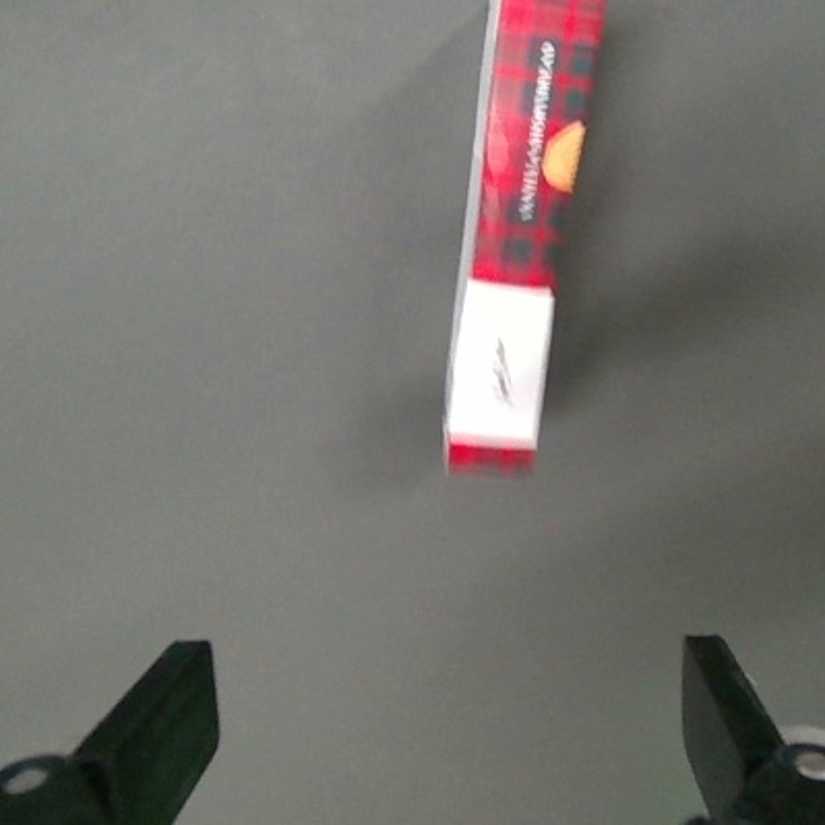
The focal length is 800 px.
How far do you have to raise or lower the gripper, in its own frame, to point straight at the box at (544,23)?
16.6 cm up
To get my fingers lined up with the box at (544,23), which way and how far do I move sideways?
3.0 cm right
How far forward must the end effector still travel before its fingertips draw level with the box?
17.7 cm
